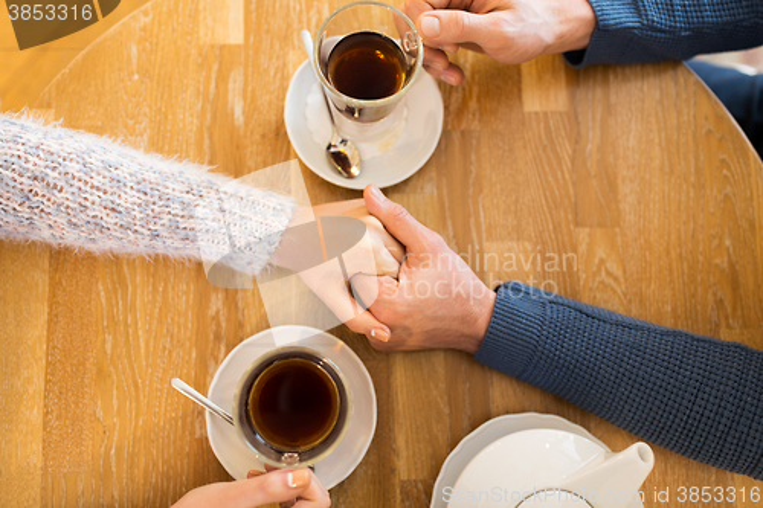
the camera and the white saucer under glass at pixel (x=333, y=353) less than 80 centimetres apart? yes
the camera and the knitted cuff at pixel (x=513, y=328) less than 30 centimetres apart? no
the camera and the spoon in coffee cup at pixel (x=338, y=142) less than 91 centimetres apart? yes
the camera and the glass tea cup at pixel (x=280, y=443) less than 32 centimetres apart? no
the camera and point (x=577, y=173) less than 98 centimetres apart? yes
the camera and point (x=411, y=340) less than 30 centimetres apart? no
